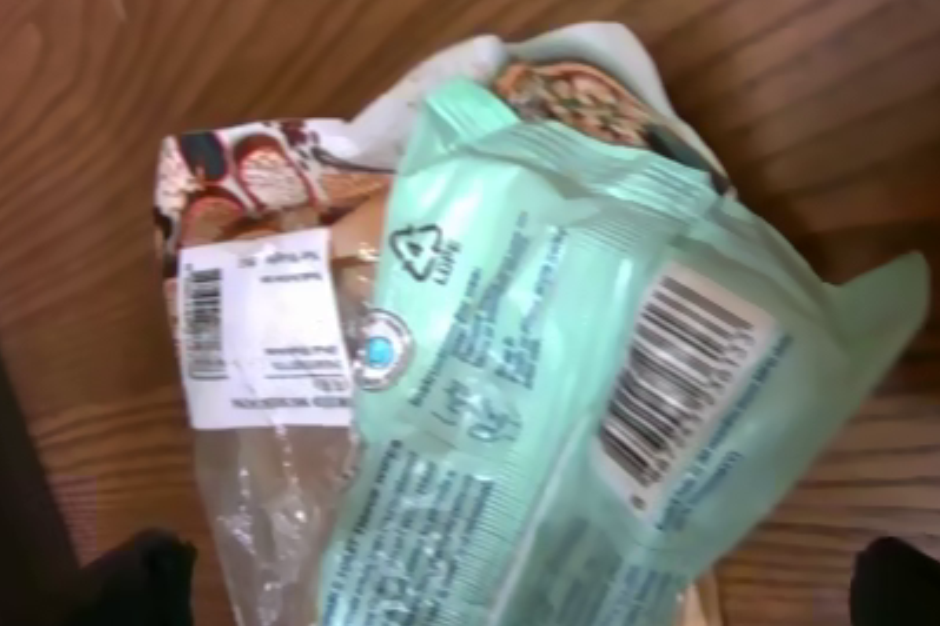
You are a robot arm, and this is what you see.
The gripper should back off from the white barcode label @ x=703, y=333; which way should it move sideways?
left

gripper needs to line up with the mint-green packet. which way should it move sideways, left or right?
right

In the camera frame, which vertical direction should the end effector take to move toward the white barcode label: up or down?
up

